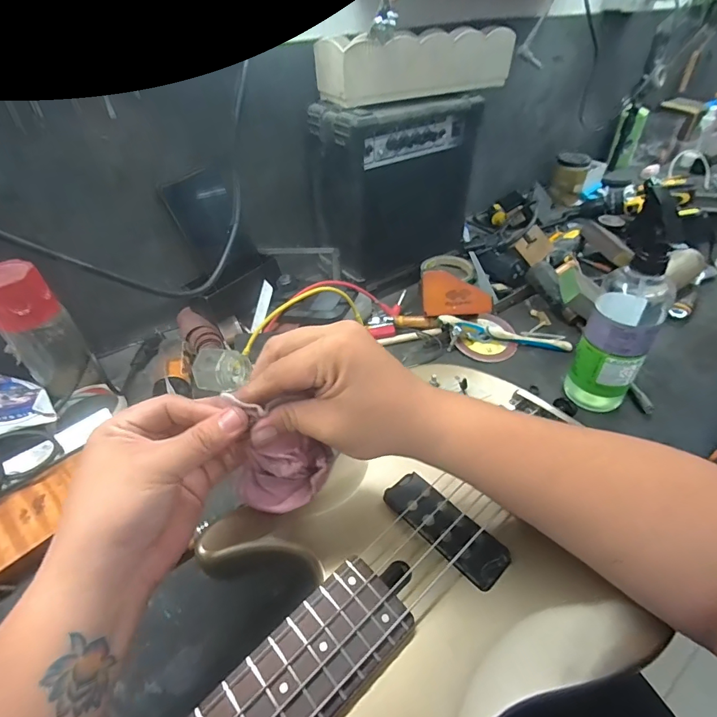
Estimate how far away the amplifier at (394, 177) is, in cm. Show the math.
Endpoints: (397, 103), (396, 274)
True span ≈ 26.7 cm
Span in pixels = sqrt((397 - 396)^2 + (274 - 103)^2) = 171 px
Focal length ≈ 420 px
Depth = focal length * true span / span in pixels = 420 * 26.7 / 171 = 65.6 cm
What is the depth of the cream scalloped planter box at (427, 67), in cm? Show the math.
Endpoints: (315, 75), (514, 49)
True span ≈ 27.4 cm
Span in pixels = sqrt((514 - 315)^2 + (75 - 49)^2) = 201 px
Depth = focal length * true span / span in pixels = 420 * 27.4 / 201 = 57.3 cm
